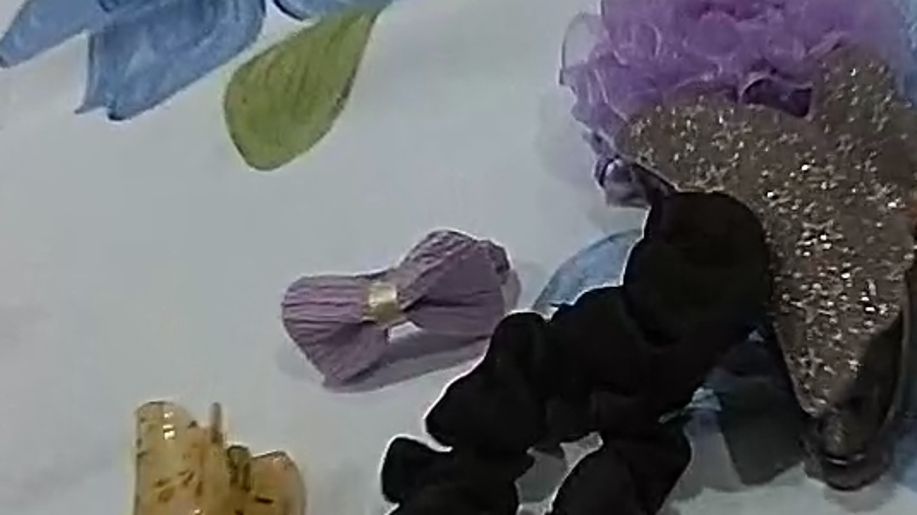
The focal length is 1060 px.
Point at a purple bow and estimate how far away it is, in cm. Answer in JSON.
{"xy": [447, 290], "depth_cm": 22.3}
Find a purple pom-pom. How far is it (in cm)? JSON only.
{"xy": [742, 19], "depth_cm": 22.7}
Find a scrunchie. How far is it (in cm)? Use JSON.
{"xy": [619, 359], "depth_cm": 17.8}
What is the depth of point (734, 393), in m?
0.196
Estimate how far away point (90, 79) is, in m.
0.377
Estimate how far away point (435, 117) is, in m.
0.288
